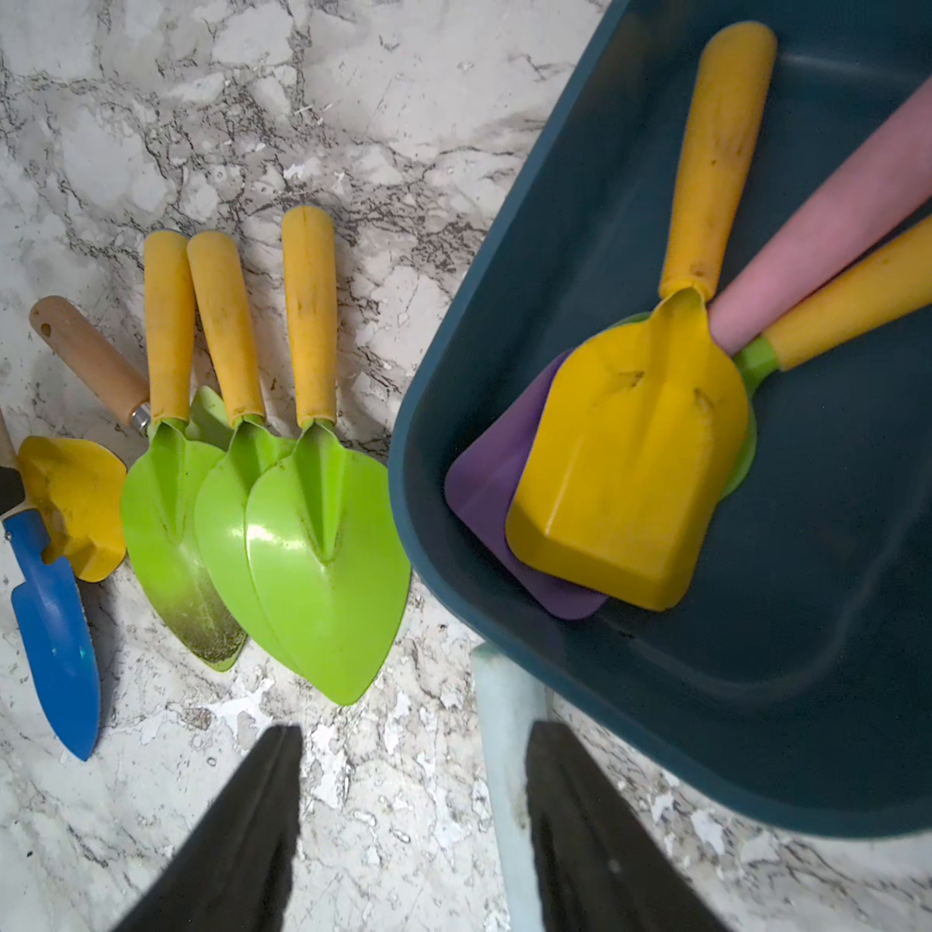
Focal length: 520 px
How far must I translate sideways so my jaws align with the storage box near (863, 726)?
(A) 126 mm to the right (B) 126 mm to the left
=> A
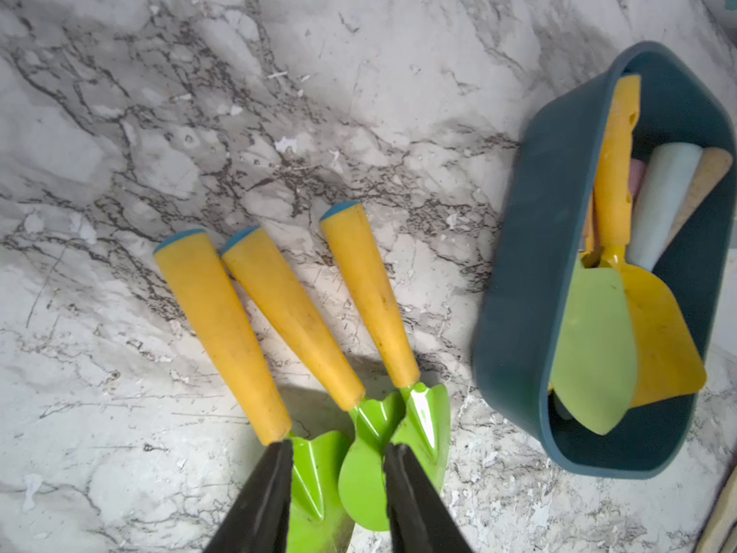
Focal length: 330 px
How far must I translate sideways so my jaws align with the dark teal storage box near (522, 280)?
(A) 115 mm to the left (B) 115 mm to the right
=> B
